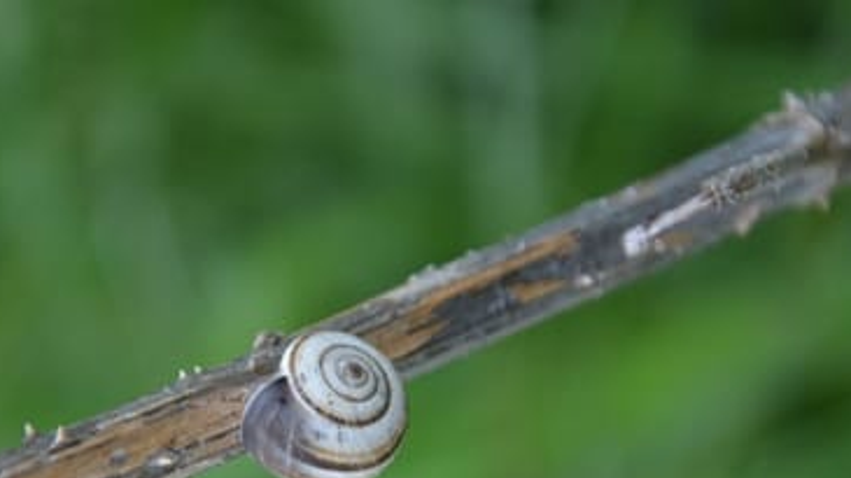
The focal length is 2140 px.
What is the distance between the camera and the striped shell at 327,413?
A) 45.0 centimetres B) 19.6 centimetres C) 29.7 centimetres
B
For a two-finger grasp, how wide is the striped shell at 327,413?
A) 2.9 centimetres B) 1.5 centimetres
B
